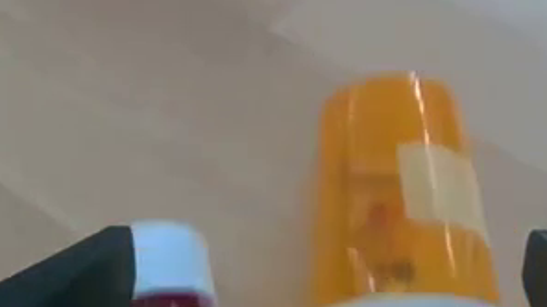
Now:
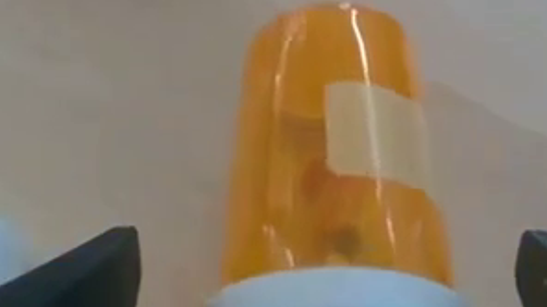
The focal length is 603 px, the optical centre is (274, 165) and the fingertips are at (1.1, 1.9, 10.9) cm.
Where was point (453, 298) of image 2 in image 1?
out of view
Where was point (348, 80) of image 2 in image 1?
[413, 141]
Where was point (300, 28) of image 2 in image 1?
[371, 95]
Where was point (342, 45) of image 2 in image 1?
[409, 111]
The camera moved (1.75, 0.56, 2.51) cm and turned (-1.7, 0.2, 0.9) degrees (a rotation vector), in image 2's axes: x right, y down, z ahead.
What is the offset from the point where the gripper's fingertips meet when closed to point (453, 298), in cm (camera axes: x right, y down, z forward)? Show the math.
Same point in image 1: out of view, so can't triangulate
Depth by eye ≈ 9.4 cm
Right of the camera = (x − centre x) × depth / focal length = (453 − 274) × 9.4 / 603 = 2.8 cm
Down from the camera = (y − centre y) × depth / focal length = (298 − 165) × 9.4 / 603 = 2.1 cm
Offset = (right, down, depth) − fingertips = (2.8, 2.1, 9.4) − (1.1, 1.9, 10.9) = (1.7, 0.2, -1.5) cm
Between the fingers? yes
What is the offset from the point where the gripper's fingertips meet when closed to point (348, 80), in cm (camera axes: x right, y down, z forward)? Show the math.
Same point in image 1: (413, 141)
Lens distortion: small
Corrected for the turn = (413, 141) rotated by (1.7, -0.2, -0.9) degrees = (410, 121)
Shift in x = 410 − 348 = 62 px
Pixels from centre = 410 − 274 = 136 px
Depth = (focal length × move right − pixels from centre × move ahead) / shift = (603 × 1.75 − 136 × 2.51) / 62 = (1055.25 − 341.36) / 62 = 713.89 / 62 = 11.5 cm
Right of the camera = (x − centre x) × depth / focal length = (348 − 274) × 11.5 / 603 = 1.4 cm
Down from the camera = (y − centre y) × depth / focal length = (80 − 165) × 11.5 / 603 = -1.6 cm
Offset = (right, down, depth) − fingertips = (1.4, -1.6, 11.5) − (1.1, 1.9, 10.9) = (0.3, -3.5, 0.6) cm
Between the fingers? no
